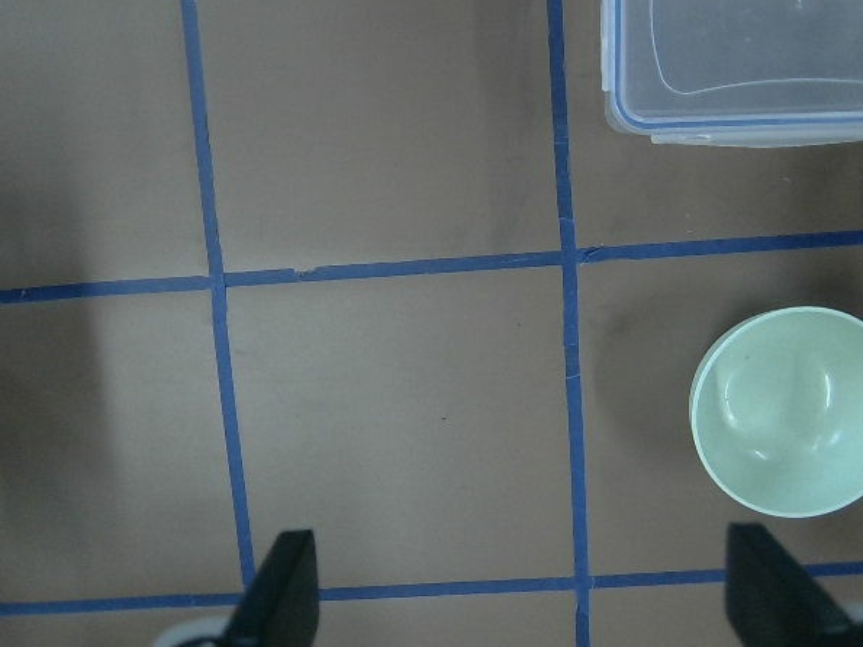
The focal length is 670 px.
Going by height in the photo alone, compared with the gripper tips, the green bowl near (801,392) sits higher.
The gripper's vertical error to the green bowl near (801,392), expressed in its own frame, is 41 mm down.
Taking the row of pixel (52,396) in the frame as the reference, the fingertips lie below it.
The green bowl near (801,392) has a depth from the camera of 467 mm.
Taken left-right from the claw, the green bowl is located 219 mm right.
